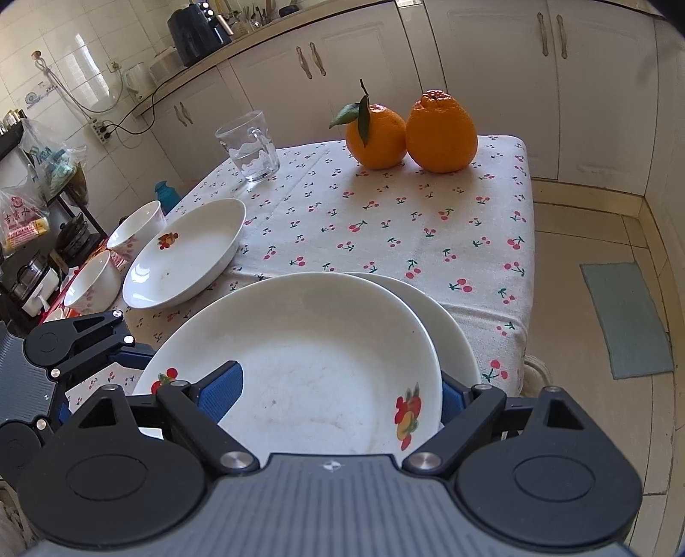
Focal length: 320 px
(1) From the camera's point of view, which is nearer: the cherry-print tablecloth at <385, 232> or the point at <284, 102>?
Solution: cherry-print tablecloth at <385, 232>
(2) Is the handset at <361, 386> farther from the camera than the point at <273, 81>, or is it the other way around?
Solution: No handset in view
